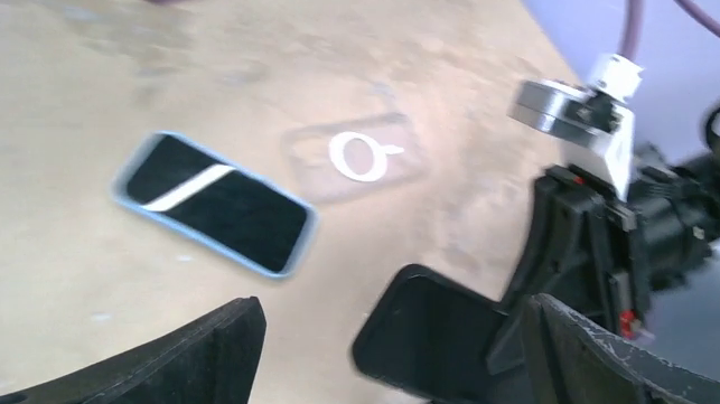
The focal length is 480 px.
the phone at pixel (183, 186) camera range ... 396 mm.
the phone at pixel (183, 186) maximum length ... 155 mm.
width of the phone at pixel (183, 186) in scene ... 74 mm.
